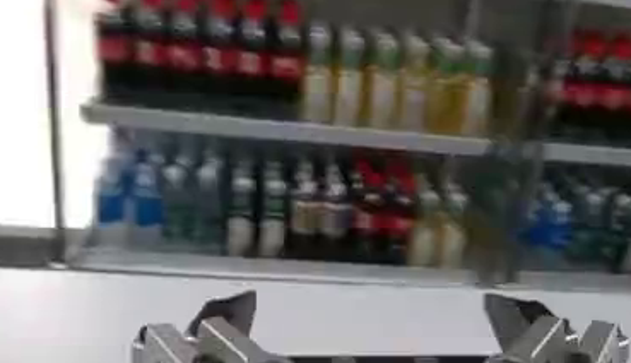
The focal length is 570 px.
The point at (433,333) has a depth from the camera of 44.5 centimetres.
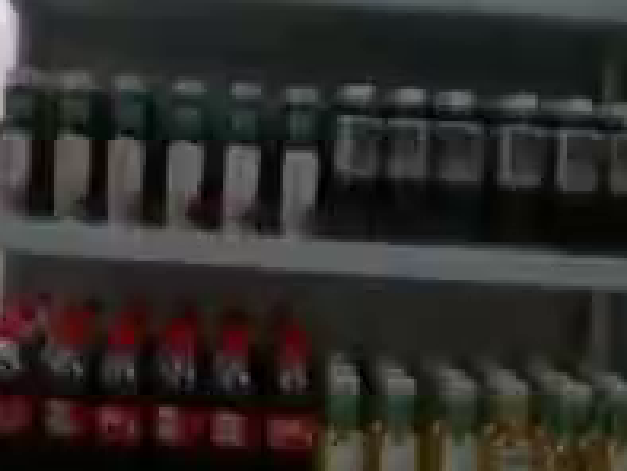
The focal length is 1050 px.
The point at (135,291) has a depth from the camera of 161.4 centimetres.
